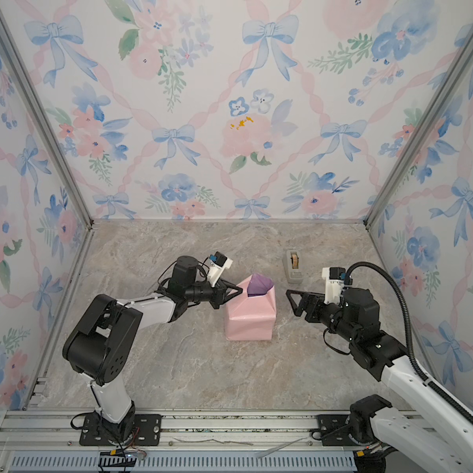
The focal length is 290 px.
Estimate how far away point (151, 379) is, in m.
0.842
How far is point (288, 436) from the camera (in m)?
0.755
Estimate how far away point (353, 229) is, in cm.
123.0
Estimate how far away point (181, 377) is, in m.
0.847
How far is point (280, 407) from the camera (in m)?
0.797
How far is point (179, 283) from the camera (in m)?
0.749
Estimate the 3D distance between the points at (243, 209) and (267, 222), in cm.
12.0
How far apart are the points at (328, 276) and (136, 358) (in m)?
0.593
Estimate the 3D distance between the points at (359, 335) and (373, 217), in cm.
80.3
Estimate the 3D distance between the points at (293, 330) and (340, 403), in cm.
23.2
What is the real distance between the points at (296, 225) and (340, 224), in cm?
18.8
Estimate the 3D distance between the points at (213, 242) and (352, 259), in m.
0.542
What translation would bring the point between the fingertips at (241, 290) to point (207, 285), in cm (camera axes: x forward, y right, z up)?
-6.2, -9.9, 2.2
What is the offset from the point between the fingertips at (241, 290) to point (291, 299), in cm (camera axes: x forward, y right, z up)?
-10.9, 11.9, -0.8
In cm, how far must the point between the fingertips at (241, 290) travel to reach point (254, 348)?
18.8
